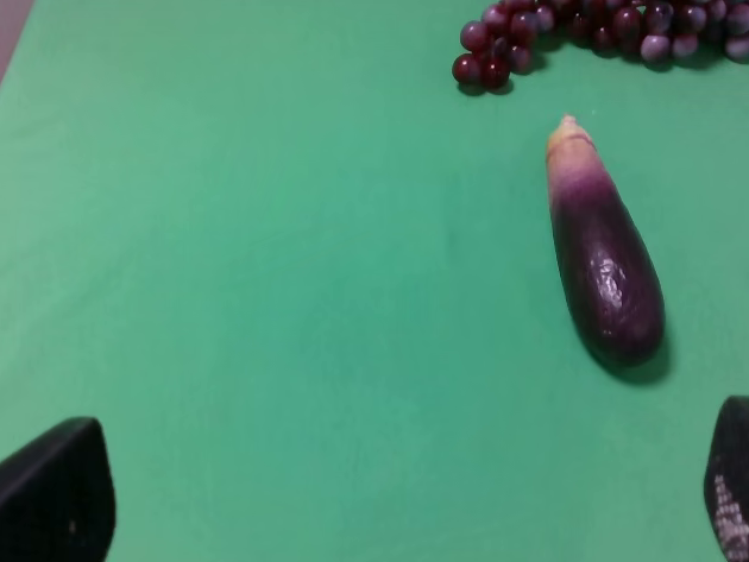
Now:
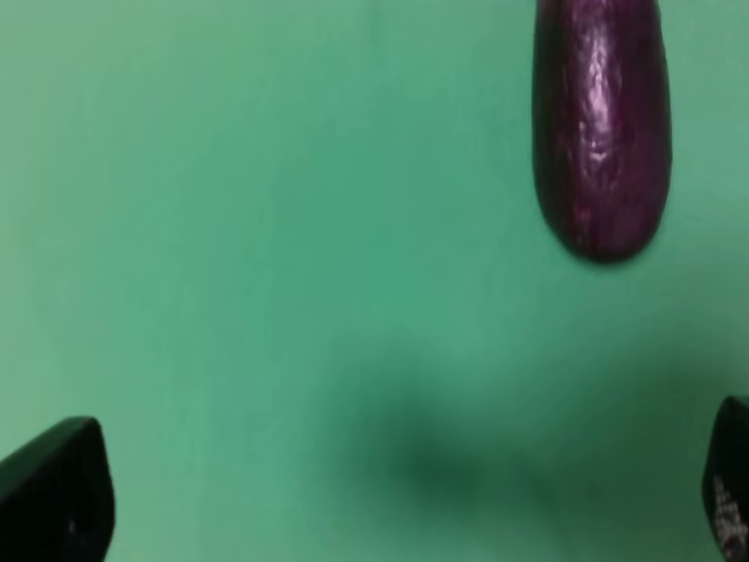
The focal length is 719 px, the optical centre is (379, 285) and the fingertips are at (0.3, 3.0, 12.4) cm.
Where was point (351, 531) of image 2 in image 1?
out of view
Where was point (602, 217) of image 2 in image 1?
[619, 313]
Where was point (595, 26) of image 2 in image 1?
[587, 210]
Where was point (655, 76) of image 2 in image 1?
[634, 235]
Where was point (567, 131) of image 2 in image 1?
[583, 267]
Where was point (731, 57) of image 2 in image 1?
[688, 242]
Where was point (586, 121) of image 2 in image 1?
[594, 259]
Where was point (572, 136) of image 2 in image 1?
[587, 269]
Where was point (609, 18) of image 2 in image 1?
[594, 205]
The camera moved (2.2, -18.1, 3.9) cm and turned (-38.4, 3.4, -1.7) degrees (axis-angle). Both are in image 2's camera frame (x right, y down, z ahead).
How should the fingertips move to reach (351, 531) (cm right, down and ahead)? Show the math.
In image 1: out of view, so can't triangulate
Estimated depth ≈ 28.7 cm
Right of the camera = (x - centre x) * depth / focal length = (351 - 379) * 28.7 / 719 = -1.1 cm
Down from the camera = (y - centre y) * depth / focal length = (531 - 285) * 28.7 / 719 = 9.8 cm
Offset = (right, down, depth) - fingertips = (-1.1, 9.8, 28.7) - (0.3, 3.0, 12.4) = (-1.4, 6.8, 16.3) cm
Between the fingers? no
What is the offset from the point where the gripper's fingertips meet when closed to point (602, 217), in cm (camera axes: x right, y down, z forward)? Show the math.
In image 1: (619, 313)
Lens distortion: small
Corrected for the turn = (619, 313) rotated by (38.4, -3.4, 1.7) degrees = (627, -226)
Parallax in y = -226 - 217 = -443 px
Pixels from centre = -226 - 285 = -511 px
Depth = (focal length * move down - pixels from centre * move ahead) / parallax = (719 * (-18.1) - (-511) * 3.9) / (-443) = (-13013.9 - (-1992.9)) / (-443) = -11021 / (-443) = 24.9 cm
Right of the camera = (x - centre x) * depth / focal length = (602 - 379) * 24.9 / 719 = 7.7 cm
Down from the camera = (y - centre y) * depth / focal length = (217 - 285) * 24.9 / 719 = -2.4 cm
Offset = (right, down, depth) - fingertips = (7.7, -2.4, 24.9) - (0.3, 3.0, 12.4) = (7.4, -5.4, 12.5) cm
Between the fingers? no
